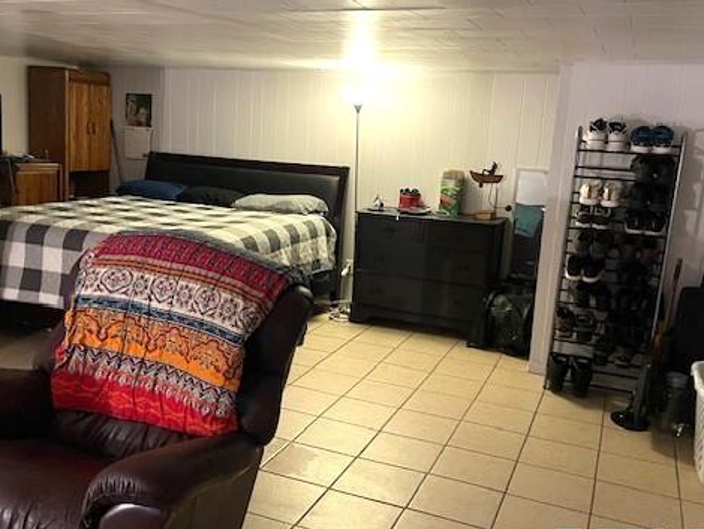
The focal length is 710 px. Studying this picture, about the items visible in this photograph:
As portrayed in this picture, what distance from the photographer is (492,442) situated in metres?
3.54

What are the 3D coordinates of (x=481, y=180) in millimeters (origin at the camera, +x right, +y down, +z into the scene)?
(968, -631, 5387)

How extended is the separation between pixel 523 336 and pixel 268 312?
10.2 ft

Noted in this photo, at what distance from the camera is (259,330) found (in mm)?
2144

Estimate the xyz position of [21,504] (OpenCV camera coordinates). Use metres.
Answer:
(-0.82, 0.60, 1.72)

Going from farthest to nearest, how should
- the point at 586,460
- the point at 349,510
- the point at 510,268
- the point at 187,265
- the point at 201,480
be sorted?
the point at 510,268
the point at 586,460
the point at 349,510
the point at 187,265
the point at 201,480

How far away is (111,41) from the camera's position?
4.62 meters

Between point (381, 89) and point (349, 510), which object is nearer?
point (349, 510)

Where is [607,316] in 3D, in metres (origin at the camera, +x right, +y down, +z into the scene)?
(1.46, 0.30, 4.19)

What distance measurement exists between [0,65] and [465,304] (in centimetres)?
438

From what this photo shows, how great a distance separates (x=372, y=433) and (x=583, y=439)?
3.48 feet

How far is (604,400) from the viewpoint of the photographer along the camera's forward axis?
424 cm

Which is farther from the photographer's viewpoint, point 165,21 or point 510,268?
point 510,268

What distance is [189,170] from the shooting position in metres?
6.44

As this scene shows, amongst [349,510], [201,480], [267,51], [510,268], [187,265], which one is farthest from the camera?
[510,268]

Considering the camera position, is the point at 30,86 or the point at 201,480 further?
the point at 30,86

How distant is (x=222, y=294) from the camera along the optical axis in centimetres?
214

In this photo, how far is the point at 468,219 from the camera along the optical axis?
532cm

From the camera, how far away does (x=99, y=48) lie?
5.16 meters

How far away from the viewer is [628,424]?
384 cm

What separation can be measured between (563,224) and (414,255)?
128 centimetres

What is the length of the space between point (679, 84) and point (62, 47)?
4.21 meters

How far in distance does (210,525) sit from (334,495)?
101cm
